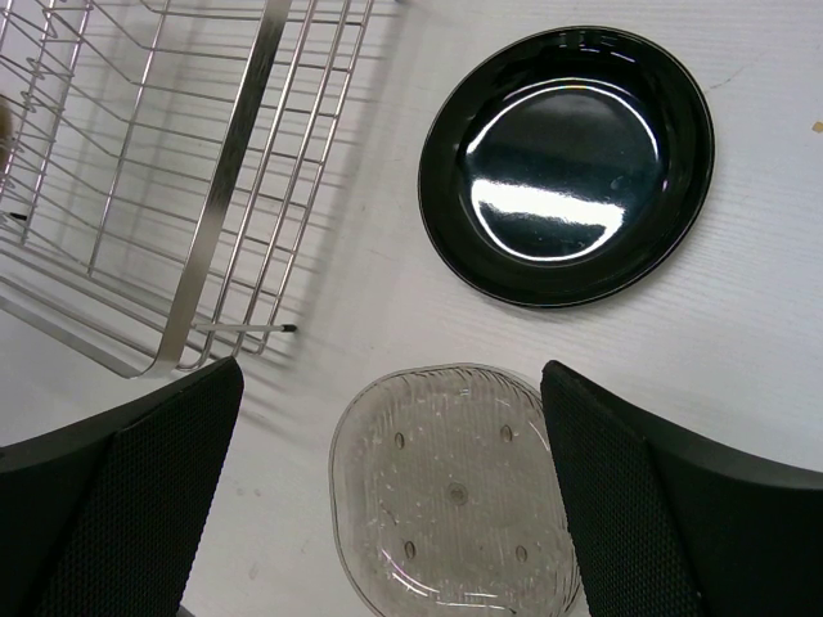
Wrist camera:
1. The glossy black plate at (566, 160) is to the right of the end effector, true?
Yes.
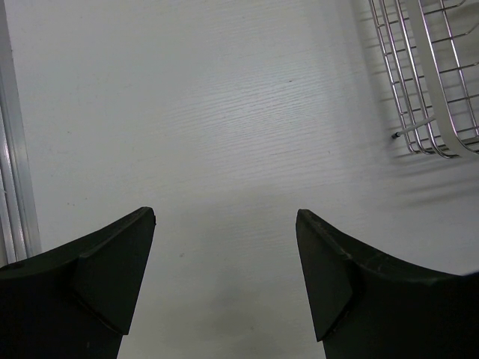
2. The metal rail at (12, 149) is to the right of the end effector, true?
No.
